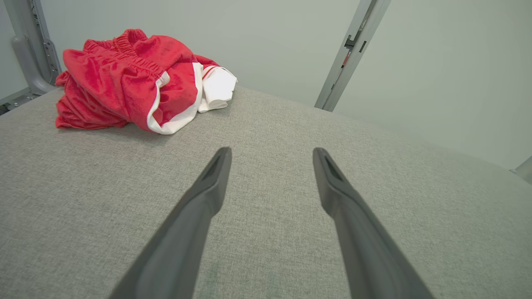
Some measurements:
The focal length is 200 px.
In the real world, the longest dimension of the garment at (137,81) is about 0.278 m.
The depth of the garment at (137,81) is 0.214 m.
